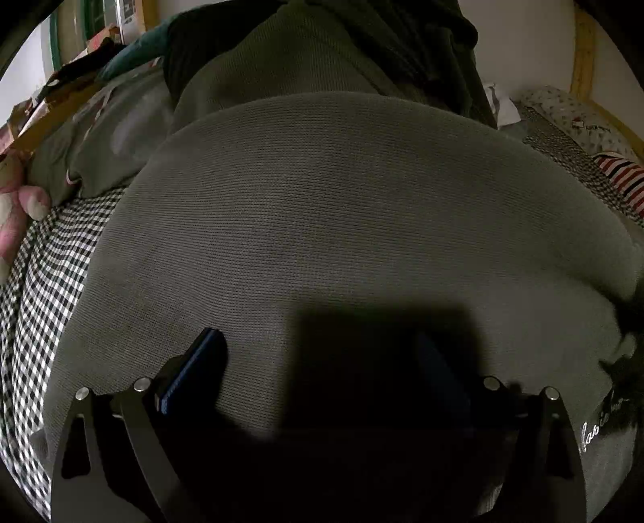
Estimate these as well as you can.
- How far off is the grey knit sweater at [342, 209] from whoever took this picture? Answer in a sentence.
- From the viewpoint of this photo, the grey knit sweater at [342, 209] is 106 millimeters away.
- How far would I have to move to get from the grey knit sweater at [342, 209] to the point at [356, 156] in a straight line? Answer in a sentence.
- Between the grey knit sweater at [342, 209] and the point at [356, 156], the distance is 27 millimeters.
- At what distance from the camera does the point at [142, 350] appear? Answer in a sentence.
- From where the picture was taken, the point at [142, 350] is about 109 millimeters away.
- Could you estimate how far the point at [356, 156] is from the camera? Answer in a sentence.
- Looking through the camera, the point at [356, 156] is about 105 millimeters away.
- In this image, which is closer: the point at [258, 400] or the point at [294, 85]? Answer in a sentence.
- For the point at [258, 400] versus the point at [294, 85], closer to the camera is the point at [258, 400].
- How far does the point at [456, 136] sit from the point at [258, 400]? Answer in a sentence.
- The distance from the point at [258, 400] to the point at [456, 136] is 157 millimeters.
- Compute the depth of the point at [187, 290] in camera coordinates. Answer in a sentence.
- From where the picture was taken, the point at [187, 290] is about 114 millimeters away.
